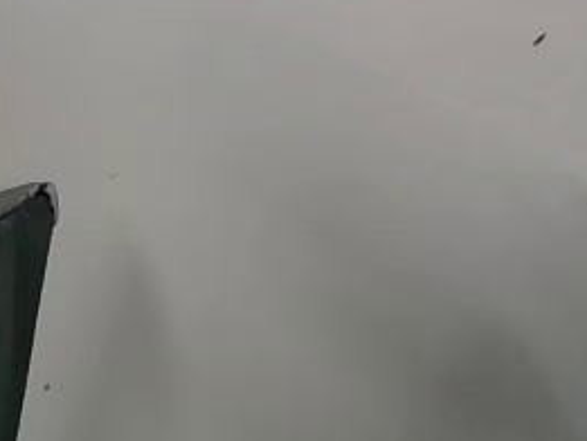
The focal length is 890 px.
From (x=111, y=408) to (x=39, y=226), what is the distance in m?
0.03

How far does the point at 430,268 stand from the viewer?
117 millimetres

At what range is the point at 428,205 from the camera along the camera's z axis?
0.12 meters

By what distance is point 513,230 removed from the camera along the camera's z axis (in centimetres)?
11.8

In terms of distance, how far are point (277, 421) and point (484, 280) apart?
32 millimetres

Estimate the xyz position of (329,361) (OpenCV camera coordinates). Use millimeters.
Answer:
(4, 17, 113)

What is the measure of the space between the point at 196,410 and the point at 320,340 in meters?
0.02

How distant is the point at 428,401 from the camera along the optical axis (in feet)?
0.36

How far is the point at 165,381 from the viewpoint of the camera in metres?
0.11

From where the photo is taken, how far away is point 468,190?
12.3 centimetres

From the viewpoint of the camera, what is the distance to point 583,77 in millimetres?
131

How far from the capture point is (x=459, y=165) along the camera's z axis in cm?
12.5

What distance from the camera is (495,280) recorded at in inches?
4.53

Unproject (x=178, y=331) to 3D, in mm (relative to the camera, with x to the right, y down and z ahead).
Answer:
(-15, 14, 117)

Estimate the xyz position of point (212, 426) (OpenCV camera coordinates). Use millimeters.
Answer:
(-10, 25, 110)

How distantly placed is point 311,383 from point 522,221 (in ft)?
0.12
